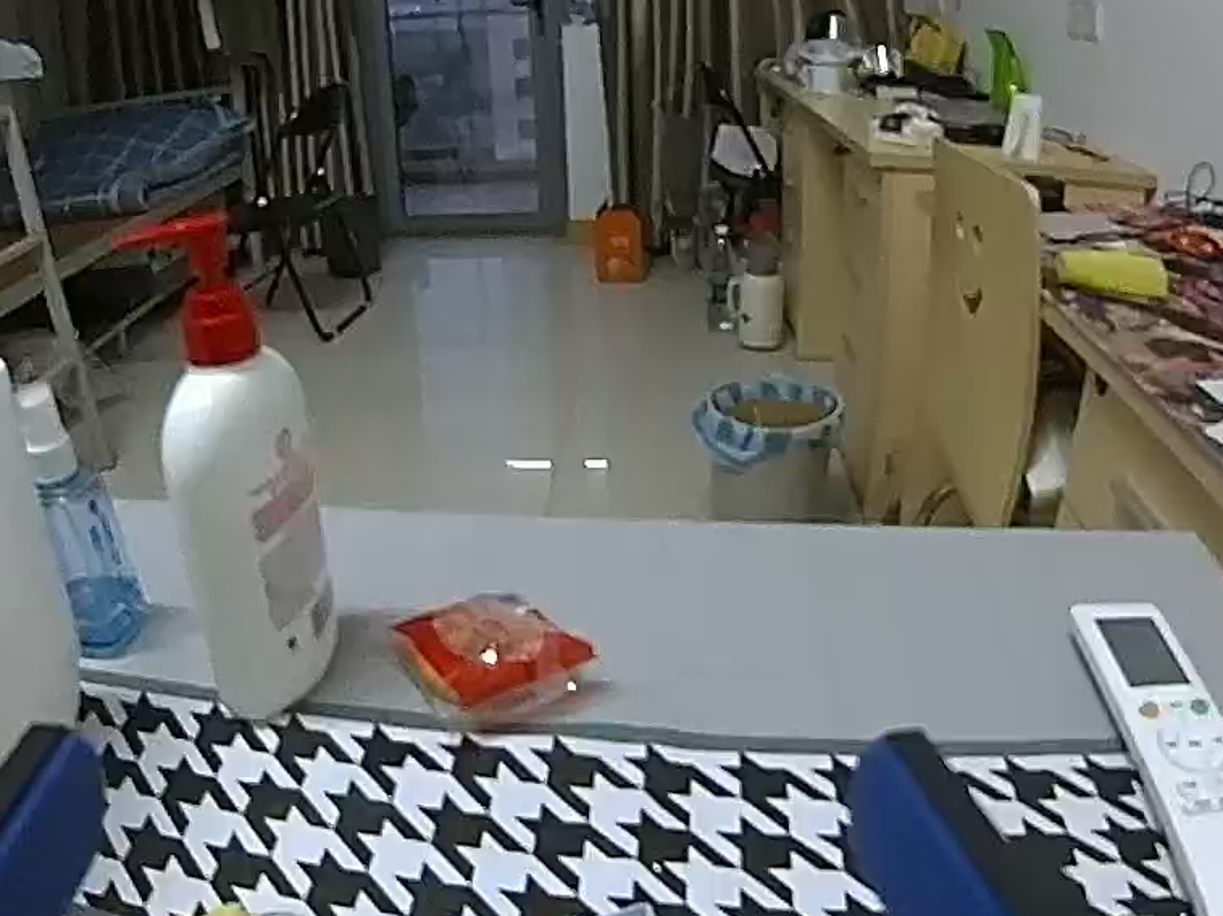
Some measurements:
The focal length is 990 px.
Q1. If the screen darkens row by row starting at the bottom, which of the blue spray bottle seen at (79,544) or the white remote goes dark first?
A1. the white remote

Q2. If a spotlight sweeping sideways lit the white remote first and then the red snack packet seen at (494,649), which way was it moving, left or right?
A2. left

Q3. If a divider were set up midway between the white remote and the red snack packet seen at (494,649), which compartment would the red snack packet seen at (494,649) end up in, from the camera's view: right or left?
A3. left

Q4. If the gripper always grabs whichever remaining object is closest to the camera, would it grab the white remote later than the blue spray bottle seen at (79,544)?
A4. no

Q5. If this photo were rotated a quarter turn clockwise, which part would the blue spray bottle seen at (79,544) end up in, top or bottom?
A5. top

